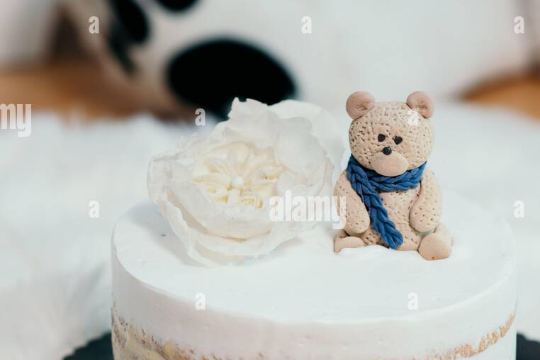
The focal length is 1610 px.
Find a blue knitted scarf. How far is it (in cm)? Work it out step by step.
Position in the image: (373, 199)
Endpoints: (353, 154), (396, 248)
Size in the image = sqrt((396 - 353)**2 + (248 - 154)**2) = 103 px
Real size ~ 4.7 cm
Depth = focal length * real size / size in the image = 1610 * 4.7 / 103 = 73.5 cm
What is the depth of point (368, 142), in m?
0.73
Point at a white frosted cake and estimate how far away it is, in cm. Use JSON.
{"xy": [312, 353], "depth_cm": 68.8}
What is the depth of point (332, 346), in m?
0.69
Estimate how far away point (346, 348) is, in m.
0.69
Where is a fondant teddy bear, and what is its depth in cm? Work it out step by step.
Position in the image: (391, 177)
Endpoints: (383, 104), (399, 248)
Size in the image = sqrt((399 - 383)**2 + (248 - 104)**2) = 145 px
Real size ~ 6.6 cm
Depth = focal length * real size / size in the image = 1610 * 6.6 / 145 = 73.3 cm
